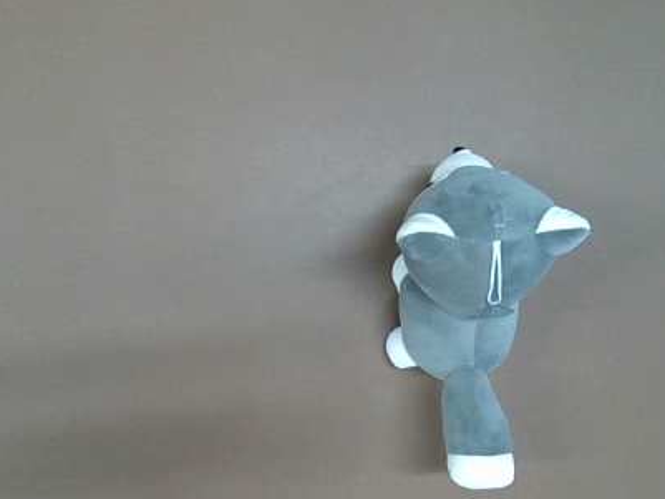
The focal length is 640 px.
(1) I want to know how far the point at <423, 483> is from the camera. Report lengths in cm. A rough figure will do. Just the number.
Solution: 62
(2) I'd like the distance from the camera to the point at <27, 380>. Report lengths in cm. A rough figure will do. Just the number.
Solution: 59
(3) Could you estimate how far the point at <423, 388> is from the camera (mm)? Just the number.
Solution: 619
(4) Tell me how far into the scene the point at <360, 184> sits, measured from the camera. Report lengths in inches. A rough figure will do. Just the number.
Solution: 24
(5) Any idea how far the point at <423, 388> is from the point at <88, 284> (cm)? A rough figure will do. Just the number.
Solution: 34
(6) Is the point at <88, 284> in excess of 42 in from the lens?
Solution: nope
